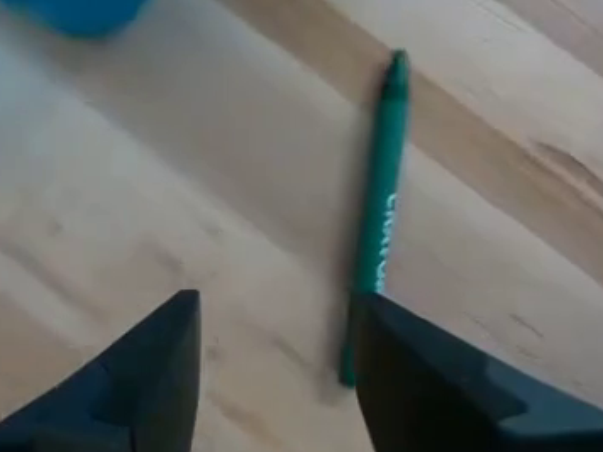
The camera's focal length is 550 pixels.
I'd like the distance from the camera to the point at (373,0).
A. 31.4 cm
B. 14.8 cm
Answer: B
What depth would a depth sensor at the camera report for the dark green crayon @ (375,234)?
A. 6.9 cm
B. 3.2 cm
C. 14.8 cm
Answer: C
Would you say the point at (441,83) sits under 30 cm away from the camera?
A. No
B. Yes
Answer: B
Along the viewing direction, how far away is the point at (327,188)?
A. 7.6 cm
B. 3.9 cm
C. 14.8 cm
Answer: C
Is the point at (283,215) nearer than 9.1 cm to the camera or not?
A. Yes
B. No
Answer: B
How far from the camera would you say the point at (288,344) is?
A. 14.8 cm
B. 68.3 cm
C. 6.9 cm
D. 31.8 cm
Answer: A
What is the direct line distance between the dark green crayon @ (375,234) and the point at (283,215)?
Answer: 2.5 cm
Please compute the straight-line distance between the point at (21,33) and the point at (602,280).
A. 16.9 cm
B. 45.2 cm
C. 27.7 cm
Answer: A
